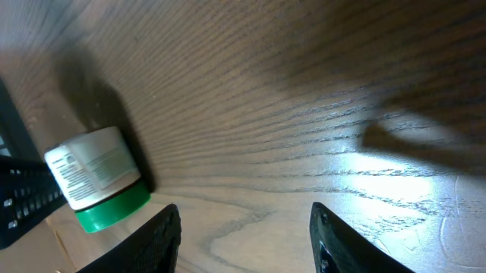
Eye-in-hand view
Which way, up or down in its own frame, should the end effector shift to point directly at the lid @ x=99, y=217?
Move down.
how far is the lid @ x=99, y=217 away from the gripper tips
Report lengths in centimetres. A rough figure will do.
Around 18 cm to the lid @ x=99, y=217.
